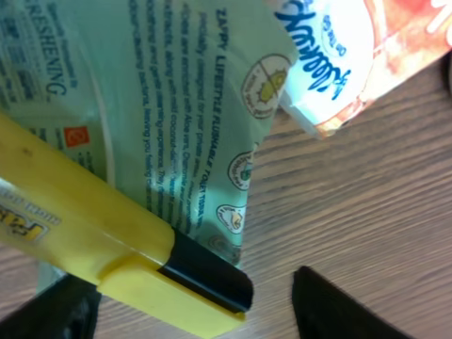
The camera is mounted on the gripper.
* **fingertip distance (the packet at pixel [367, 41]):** 7.9 cm
